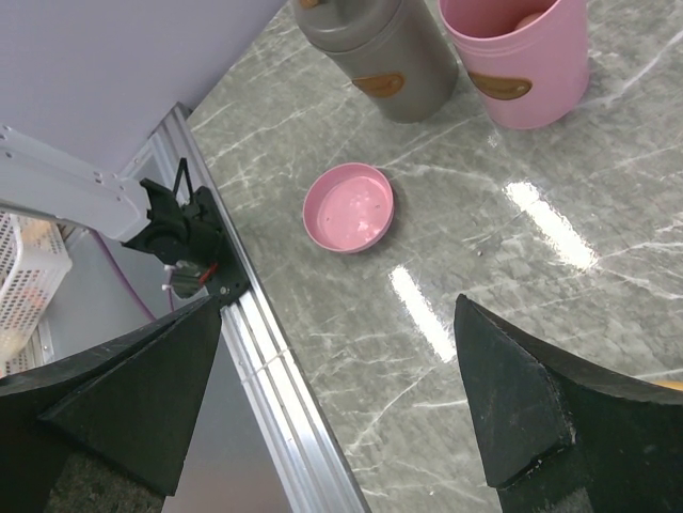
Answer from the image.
**distance camera the point at <302, 324>
(in inches)**
approximately 21.0 inches

**The point at <24, 468> or the point at <22, 189>: which one is nearer the camera?**
the point at <24, 468>

**what depth is the point at <97, 197> at
(in inches)**
approximately 17.3 inches

**What depth does the camera see the point at <640, 359> at in inches?**
approximately 13.8 inches

**The point at <22, 189> and the point at <558, 377>: distance in inches?**
approximately 18.6 inches

**Which one is more in the foreground, the point at <499, 328> or the point at <558, 377>?**
the point at <558, 377>

